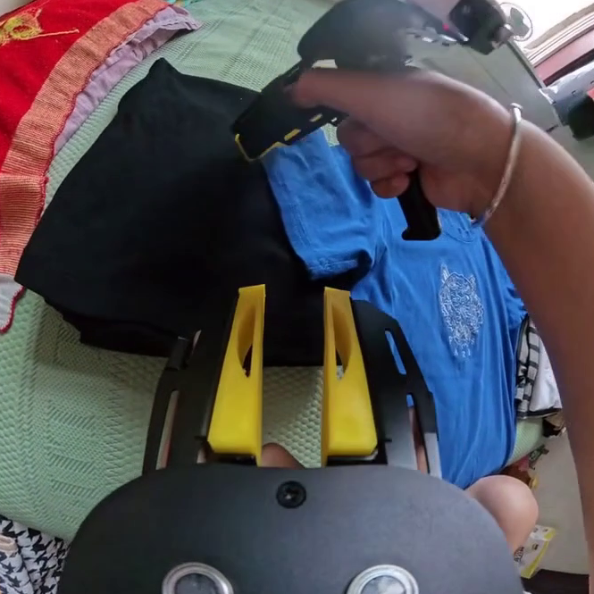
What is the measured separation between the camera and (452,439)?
33.5 cm

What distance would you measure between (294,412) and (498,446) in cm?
51.6

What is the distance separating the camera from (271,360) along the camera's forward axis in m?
0.211

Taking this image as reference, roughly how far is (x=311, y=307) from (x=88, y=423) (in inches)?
9.47

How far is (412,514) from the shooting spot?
0.040m

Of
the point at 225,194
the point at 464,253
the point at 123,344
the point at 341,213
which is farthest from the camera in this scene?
the point at 464,253

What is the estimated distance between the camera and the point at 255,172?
260mm

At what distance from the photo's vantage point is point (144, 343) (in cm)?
18.5

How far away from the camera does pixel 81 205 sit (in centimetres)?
15.9

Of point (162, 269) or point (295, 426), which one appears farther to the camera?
point (295, 426)

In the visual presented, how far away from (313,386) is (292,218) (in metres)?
0.179

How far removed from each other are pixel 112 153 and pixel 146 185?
0.054 m

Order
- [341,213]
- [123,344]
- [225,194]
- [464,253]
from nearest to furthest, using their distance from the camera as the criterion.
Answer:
[123,344]
[225,194]
[341,213]
[464,253]

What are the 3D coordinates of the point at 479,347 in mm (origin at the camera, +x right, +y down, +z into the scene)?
(347, 94, 398)

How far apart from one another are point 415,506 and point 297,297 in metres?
0.200

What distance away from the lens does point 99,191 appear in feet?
0.561

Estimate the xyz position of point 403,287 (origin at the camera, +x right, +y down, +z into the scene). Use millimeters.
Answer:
(143, -14, 320)

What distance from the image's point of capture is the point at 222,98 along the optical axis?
0.271 metres

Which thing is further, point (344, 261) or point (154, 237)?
point (344, 261)

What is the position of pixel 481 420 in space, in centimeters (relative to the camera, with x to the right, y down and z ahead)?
(36.2, 23.6, 37.4)

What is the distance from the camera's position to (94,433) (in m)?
0.164

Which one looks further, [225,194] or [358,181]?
[358,181]

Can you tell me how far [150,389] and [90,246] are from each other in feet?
0.450
